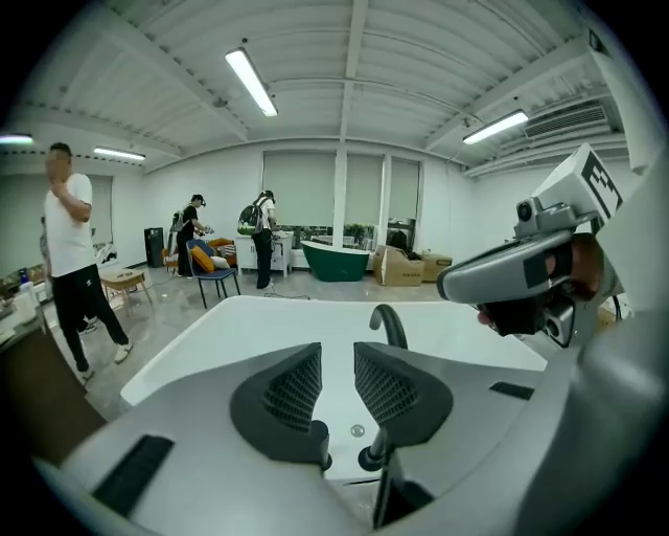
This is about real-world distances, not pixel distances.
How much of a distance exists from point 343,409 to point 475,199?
4.666 metres

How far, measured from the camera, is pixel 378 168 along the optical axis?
2.969 metres

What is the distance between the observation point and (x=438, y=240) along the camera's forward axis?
10.432 ft

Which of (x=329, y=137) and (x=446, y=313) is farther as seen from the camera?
(x=329, y=137)

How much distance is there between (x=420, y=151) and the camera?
2599 millimetres

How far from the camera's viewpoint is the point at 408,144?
8.249 feet

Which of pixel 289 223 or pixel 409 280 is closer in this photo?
pixel 409 280

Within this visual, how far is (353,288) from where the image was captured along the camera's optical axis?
2504 millimetres

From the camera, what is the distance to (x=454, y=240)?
10.417 ft

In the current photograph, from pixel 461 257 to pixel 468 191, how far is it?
1.606 metres

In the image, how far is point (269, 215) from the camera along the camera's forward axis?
6.891 feet

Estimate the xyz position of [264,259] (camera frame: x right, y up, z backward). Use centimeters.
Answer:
(-103.2, 11.4, -215.0)

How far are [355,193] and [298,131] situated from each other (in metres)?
1.659

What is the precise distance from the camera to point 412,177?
3030 millimetres

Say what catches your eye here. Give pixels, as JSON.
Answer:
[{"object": "black knob", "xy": [372, 459]}]

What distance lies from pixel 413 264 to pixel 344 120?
2.634 meters

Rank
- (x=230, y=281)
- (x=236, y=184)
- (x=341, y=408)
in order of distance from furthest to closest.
(x=236, y=184) → (x=230, y=281) → (x=341, y=408)

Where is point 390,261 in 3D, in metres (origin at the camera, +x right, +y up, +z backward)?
(0.889, 0.098, -2.566)
